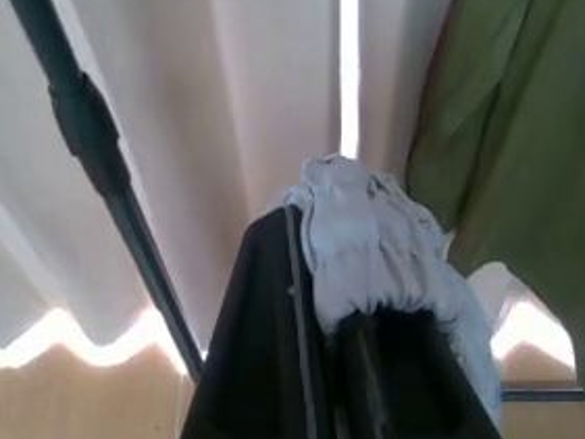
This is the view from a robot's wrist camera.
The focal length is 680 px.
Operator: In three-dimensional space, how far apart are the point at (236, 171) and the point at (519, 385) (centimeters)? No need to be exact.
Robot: 65cm
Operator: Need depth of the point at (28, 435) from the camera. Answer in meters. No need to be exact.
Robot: 1.16m
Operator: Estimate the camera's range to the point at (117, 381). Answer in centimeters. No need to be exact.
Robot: 120cm
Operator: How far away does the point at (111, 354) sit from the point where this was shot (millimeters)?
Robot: 1229mm
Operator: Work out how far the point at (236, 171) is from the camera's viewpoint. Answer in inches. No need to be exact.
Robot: 33in
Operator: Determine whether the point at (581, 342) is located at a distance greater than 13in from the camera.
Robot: Yes
